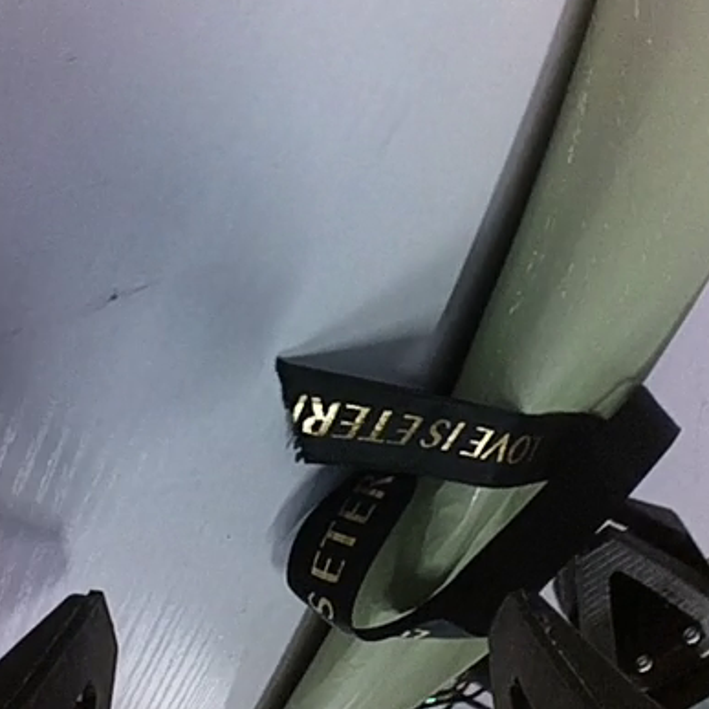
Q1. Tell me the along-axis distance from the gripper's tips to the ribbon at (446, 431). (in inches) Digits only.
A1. 2.5

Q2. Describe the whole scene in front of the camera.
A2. A black ribbon with gold lettering is looped around a smooth, pale green bar that runs diagonally across the right side of the view. Behind it is a plain, pale bluish-grey surface with some scuffs and faint streaks. Dark gripper parts show at the bottom corners, and another black mechanical part with screws is at the lower right.

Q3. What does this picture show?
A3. It shows a close view of a black ribbon with gold print wrapped around a pale green bar, with parts of a black gripper at the bottom edge.

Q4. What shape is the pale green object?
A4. It is long and straight with a rounded surface, like a bar or tube.

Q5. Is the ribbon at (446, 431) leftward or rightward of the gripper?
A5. right

